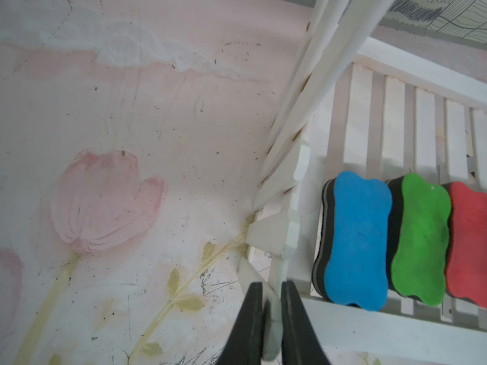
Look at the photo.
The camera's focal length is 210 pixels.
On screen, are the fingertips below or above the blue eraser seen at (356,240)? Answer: below
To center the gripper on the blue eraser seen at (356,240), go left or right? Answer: right
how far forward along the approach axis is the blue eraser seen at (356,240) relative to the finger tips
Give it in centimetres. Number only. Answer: 3
